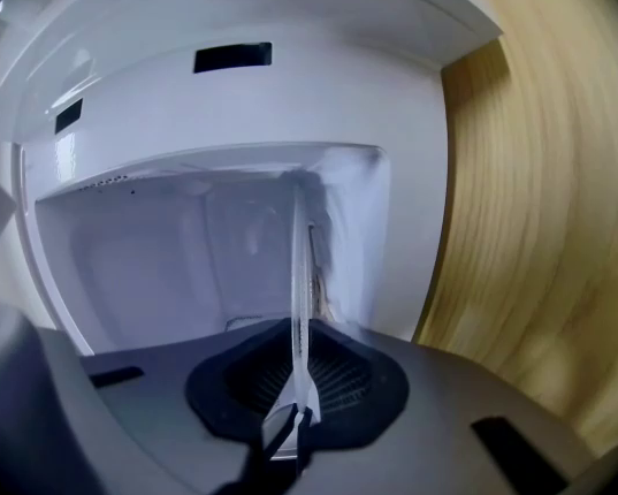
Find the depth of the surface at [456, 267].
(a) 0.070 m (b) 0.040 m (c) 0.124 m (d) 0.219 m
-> (a)
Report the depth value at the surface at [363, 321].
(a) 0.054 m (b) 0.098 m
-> (b)
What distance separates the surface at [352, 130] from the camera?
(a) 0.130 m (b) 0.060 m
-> (b)
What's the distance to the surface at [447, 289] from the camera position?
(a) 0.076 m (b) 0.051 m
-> (a)
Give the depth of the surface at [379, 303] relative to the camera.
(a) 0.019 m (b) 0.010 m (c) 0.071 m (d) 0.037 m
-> (c)
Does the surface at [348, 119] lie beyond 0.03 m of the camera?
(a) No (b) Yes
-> (b)
